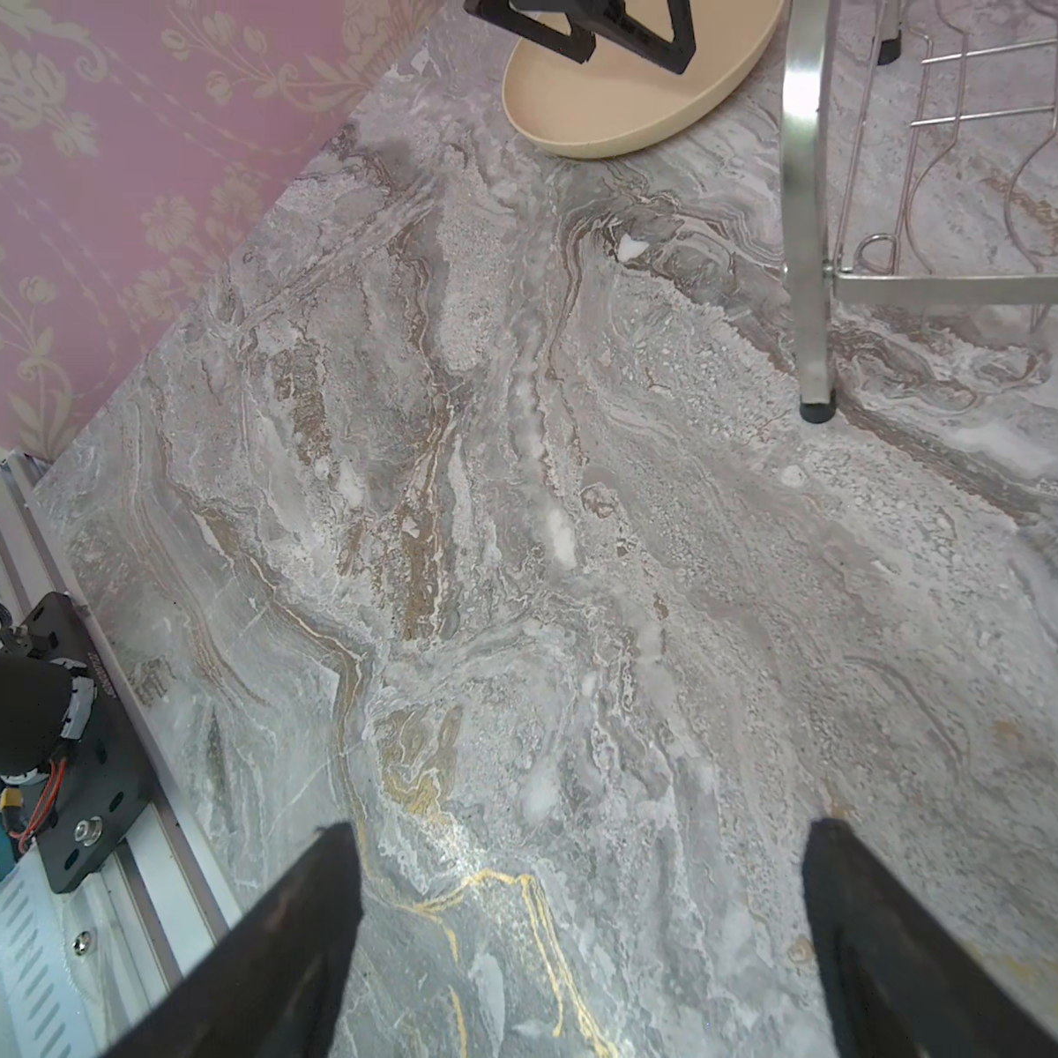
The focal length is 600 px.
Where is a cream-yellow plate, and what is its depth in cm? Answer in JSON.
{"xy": [600, 108], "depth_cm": 42.3}
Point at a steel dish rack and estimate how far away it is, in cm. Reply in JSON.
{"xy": [929, 38], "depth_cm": 34.3}
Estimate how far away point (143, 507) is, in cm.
44.4
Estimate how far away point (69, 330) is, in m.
0.545
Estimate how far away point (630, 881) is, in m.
0.232
